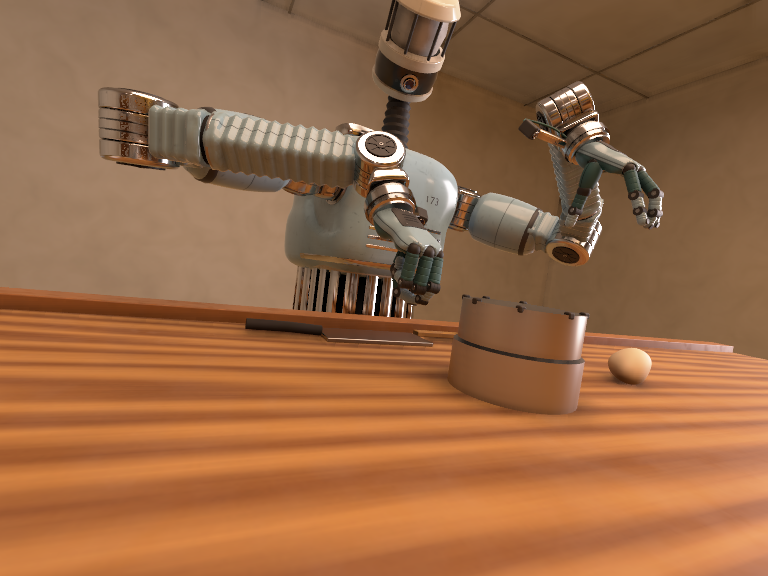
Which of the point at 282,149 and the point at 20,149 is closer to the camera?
the point at 282,149

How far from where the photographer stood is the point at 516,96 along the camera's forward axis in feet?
18.04

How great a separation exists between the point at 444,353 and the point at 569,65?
5.31m

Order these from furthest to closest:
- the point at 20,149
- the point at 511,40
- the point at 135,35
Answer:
1. the point at 511,40
2. the point at 135,35
3. the point at 20,149

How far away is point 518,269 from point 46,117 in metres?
5.95

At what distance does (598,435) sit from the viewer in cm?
32.9

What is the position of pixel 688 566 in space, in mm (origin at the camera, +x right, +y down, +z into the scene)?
(142, 130, 177)

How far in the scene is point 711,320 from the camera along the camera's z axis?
4143 mm

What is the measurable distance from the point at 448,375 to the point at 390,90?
2.117 ft

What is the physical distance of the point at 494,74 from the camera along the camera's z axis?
4995mm

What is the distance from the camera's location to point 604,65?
447.7 cm

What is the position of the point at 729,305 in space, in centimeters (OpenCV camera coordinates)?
(364.8, 18.5, 401.3)

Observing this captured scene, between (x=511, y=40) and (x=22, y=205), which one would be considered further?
(x=511, y=40)

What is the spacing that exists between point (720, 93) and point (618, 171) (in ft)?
18.14

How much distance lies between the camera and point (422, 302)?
43.4 centimetres

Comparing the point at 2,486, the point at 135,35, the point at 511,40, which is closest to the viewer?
the point at 2,486

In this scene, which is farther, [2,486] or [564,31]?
[564,31]

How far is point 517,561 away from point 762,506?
7.92 inches

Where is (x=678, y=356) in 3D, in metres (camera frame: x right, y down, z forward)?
(0.720, 0.167, 0.929)

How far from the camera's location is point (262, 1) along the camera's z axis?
13.641 ft

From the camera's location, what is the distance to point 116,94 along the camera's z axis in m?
0.46

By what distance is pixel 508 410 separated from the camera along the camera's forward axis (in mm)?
362

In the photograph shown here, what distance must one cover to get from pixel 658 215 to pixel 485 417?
36.1cm
